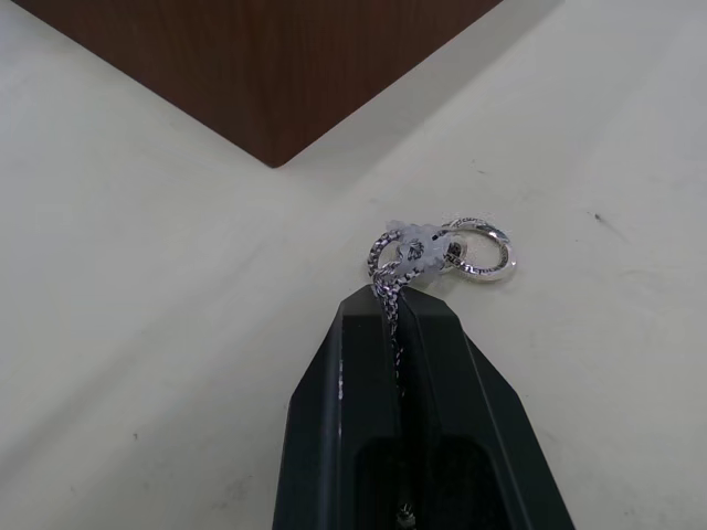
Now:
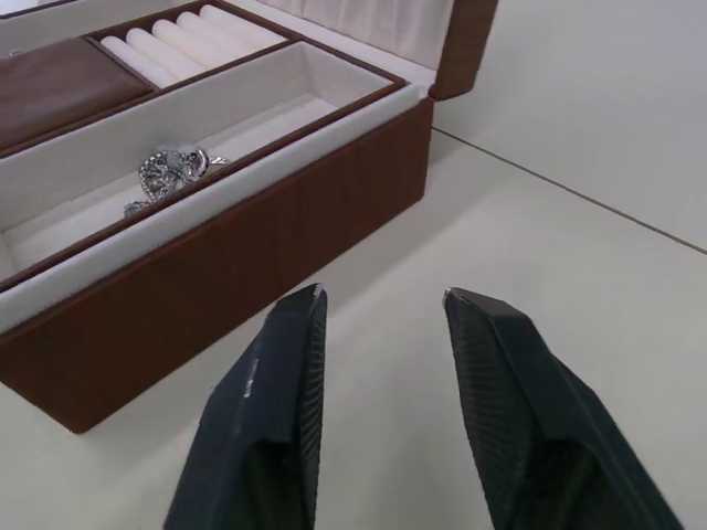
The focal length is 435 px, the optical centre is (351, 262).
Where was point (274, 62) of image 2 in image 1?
out of view
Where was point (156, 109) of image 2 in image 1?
out of view
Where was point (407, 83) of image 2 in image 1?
out of view
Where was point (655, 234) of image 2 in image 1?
out of view
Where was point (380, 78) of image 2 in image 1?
out of view
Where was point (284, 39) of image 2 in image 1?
out of view
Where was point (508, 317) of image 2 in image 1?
on the gripper
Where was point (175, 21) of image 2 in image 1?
out of view
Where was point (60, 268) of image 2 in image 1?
out of view
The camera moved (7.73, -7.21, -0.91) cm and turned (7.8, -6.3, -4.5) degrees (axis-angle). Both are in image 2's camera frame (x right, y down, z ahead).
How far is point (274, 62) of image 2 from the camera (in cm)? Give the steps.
Match in image 1: out of view, so can't triangulate
Depth by eye ≈ 20.7 cm
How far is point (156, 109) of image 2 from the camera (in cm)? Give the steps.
Match in image 1: out of view, so can't triangulate
Depth by eye ≈ 18.0 cm
